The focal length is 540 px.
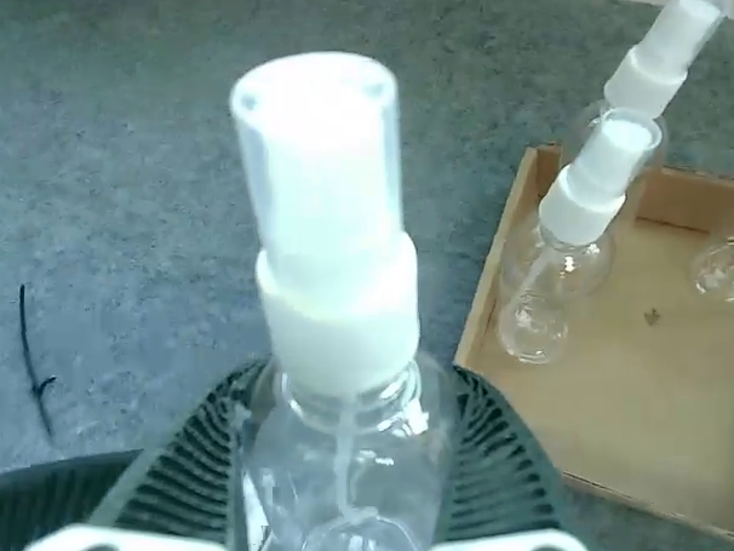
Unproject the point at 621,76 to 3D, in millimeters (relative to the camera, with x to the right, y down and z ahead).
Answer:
(90, -70, 193)

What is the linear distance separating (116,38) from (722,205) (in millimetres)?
445

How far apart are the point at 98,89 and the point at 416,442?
1.397 feet

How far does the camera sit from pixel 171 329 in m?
0.320

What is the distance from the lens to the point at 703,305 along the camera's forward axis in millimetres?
267

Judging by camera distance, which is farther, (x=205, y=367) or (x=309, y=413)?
(x=205, y=367)

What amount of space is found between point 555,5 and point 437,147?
13.6 cm

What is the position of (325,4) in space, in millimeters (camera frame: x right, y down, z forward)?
(-32, -206, 415)

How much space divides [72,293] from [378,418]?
31.1cm

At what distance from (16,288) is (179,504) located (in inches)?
13.32

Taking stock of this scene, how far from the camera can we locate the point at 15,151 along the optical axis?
0.411m

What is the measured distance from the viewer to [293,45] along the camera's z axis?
1.319ft

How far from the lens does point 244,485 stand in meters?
0.092

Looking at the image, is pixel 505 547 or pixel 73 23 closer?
pixel 505 547

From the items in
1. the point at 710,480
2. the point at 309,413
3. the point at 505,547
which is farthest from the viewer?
the point at 710,480

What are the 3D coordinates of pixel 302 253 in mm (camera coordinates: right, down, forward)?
(-10, -3, 84)

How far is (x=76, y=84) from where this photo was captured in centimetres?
43.0

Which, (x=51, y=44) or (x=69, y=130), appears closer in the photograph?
(x=69, y=130)

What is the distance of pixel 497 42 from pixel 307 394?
13.28 inches

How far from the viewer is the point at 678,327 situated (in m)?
0.265

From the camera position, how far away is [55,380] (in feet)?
1.050

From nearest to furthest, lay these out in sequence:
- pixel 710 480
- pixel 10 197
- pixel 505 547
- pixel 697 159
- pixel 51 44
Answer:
1. pixel 505 547
2. pixel 710 480
3. pixel 697 159
4. pixel 10 197
5. pixel 51 44

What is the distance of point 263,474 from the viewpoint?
0.321ft
